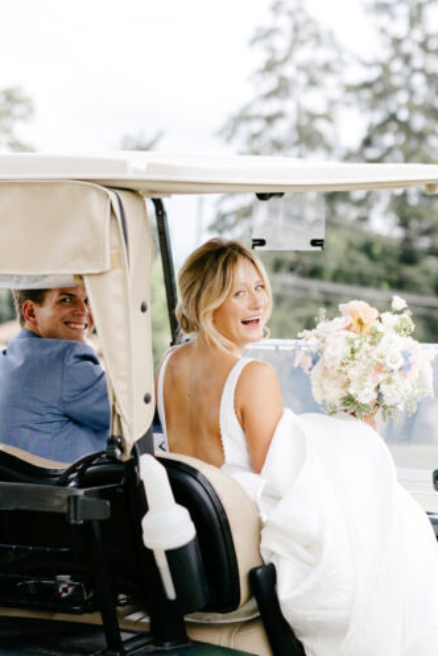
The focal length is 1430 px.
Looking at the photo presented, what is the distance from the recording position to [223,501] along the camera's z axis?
3.31 m

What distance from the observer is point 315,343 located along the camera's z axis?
3.70 metres

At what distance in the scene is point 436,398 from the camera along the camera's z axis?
447 centimetres

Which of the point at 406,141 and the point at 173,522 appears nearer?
the point at 173,522

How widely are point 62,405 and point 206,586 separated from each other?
0.70 m

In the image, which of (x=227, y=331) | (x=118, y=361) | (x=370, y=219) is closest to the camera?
(x=118, y=361)

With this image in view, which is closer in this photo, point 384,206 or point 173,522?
point 173,522

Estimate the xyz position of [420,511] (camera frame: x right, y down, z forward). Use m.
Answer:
(0.52, 0.48, 3.68)

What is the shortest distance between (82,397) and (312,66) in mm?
36673

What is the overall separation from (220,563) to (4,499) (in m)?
0.52

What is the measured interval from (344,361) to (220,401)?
33 cm

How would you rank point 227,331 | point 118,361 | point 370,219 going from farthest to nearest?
point 370,219 → point 227,331 → point 118,361

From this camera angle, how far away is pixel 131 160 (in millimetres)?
3110

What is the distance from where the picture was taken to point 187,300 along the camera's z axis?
12.2 feet

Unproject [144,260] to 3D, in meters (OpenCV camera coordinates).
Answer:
(-0.16, -0.15, 3.13)

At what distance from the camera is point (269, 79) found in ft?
128

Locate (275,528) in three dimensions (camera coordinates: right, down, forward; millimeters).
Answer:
(134, 478, 3381)

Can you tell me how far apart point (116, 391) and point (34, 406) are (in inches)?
28.1

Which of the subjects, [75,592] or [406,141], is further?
[406,141]

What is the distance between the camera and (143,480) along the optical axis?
10.4ft

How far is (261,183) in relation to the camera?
3.35 m

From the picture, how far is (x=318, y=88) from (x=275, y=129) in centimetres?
182

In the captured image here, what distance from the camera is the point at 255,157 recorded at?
3626 millimetres
